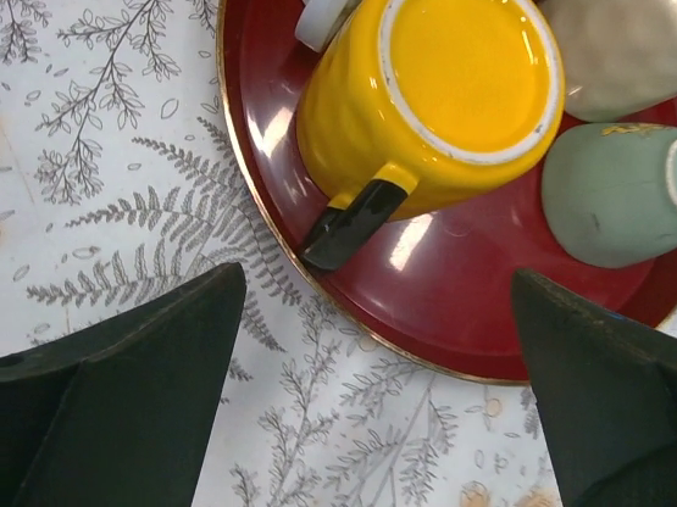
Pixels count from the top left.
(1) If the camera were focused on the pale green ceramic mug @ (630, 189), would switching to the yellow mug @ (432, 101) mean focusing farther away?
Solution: no
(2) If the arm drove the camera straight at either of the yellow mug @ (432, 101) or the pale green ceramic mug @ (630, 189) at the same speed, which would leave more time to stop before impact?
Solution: the pale green ceramic mug
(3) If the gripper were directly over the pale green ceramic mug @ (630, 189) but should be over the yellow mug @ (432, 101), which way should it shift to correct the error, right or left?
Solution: left
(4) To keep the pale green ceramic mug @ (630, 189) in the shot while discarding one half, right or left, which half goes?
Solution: left
